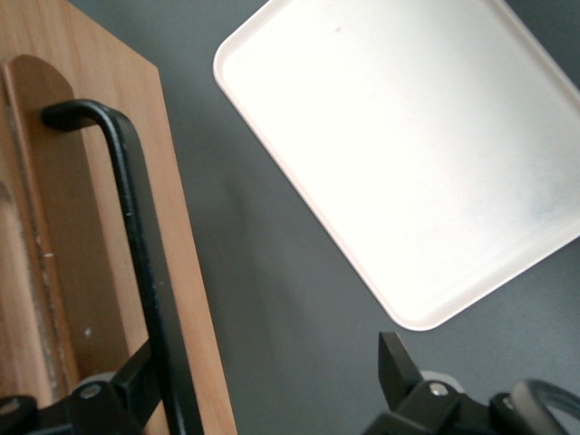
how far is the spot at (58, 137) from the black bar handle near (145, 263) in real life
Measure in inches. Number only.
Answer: 2.9
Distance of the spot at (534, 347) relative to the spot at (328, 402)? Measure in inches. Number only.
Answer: 8.7
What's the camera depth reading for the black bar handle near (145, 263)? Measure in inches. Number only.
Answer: 4.8
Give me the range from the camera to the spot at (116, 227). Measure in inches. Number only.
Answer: 6.7
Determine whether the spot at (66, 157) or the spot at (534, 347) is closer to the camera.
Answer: spot at (66, 157)
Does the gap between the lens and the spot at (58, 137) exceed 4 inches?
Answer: Yes
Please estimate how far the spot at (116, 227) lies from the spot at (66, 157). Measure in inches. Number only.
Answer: 1.6
